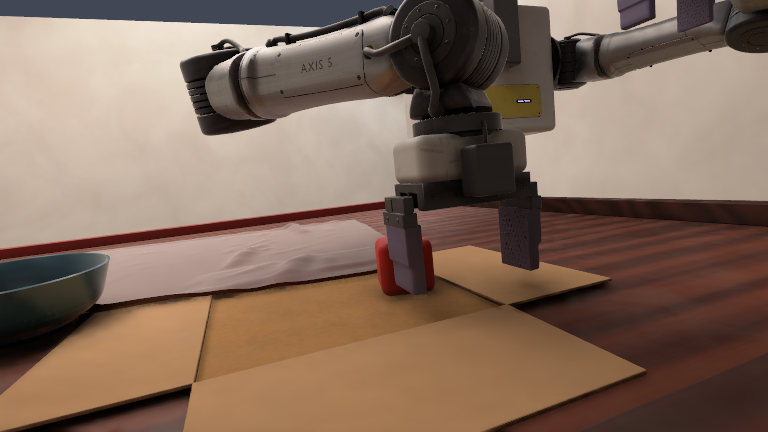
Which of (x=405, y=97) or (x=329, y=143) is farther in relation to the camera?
(x=329, y=143)

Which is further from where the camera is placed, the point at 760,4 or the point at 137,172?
the point at 137,172

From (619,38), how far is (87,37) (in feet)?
9.31

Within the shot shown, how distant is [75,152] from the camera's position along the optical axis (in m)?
2.38

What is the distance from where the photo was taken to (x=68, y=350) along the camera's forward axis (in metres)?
0.30

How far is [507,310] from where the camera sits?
290 millimetres

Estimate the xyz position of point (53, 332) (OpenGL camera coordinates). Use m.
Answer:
(-0.300, -0.106, -0.359)

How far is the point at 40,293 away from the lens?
32.4cm

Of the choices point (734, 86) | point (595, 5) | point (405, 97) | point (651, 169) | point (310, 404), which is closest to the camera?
point (310, 404)

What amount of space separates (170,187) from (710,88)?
2.82m

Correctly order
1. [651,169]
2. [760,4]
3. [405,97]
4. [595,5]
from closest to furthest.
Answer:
[760,4] → [405,97] → [651,169] → [595,5]

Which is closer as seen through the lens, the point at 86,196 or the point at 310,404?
the point at 310,404

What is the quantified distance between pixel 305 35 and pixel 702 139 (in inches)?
64.52

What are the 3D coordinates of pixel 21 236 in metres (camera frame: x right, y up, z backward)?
(-2.124, -0.120, -2.314)

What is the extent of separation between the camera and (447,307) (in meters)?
0.32

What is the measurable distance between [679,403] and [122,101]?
2.99 meters

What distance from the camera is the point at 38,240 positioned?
2.34 metres

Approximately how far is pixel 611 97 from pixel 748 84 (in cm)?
50.5

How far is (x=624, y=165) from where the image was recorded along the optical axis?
1740mm

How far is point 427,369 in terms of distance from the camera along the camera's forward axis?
0.22 metres

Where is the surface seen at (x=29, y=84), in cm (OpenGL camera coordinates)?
(-205.1, 76.1, -228.6)

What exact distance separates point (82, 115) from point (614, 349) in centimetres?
298.7

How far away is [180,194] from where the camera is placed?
2.60 m
